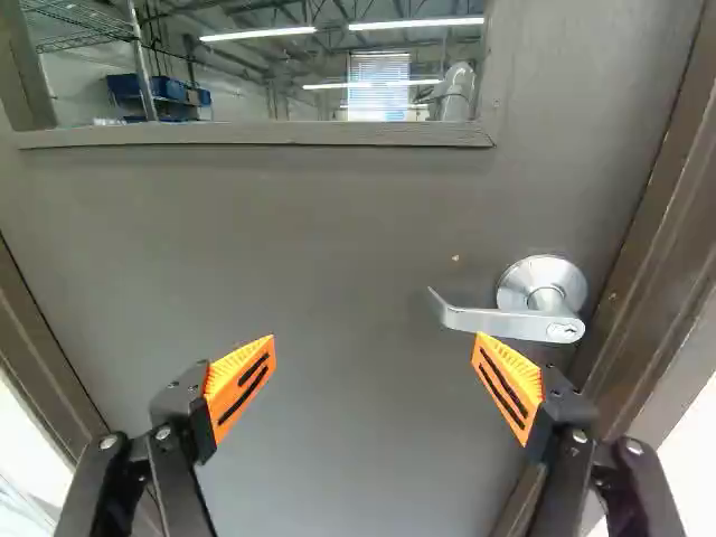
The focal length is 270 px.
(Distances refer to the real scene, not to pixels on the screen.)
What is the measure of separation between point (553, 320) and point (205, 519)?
261mm

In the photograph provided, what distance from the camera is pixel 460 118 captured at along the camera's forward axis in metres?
0.25

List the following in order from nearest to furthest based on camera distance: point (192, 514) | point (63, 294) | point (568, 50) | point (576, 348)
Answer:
point (192, 514)
point (568, 50)
point (576, 348)
point (63, 294)

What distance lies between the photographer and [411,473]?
465 mm

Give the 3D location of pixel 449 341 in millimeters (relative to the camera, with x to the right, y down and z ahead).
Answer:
(103, 77, 339)

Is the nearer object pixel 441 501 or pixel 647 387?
pixel 647 387

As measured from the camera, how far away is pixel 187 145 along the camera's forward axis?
0.31 meters

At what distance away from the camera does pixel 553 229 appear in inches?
10.39

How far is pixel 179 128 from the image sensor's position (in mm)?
305

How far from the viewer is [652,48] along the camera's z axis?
0.656 ft

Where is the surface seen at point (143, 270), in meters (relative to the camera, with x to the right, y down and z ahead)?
(-0.333, -0.016, 0.393)

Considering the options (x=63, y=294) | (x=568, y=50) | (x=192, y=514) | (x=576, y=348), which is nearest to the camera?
(x=192, y=514)

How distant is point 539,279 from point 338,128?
0.26m

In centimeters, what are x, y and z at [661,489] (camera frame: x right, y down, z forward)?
(9.8, 6.9, 8.4)

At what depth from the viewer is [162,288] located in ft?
1.31

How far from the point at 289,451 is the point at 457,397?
0.34m

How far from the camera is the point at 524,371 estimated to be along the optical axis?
0.445ft

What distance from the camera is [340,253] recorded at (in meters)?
0.32

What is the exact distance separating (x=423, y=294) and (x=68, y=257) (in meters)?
0.55

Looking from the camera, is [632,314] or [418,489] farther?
[418,489]

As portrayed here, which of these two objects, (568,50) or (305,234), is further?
(305,234)

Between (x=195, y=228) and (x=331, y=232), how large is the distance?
0.19m

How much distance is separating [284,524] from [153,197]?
746mm
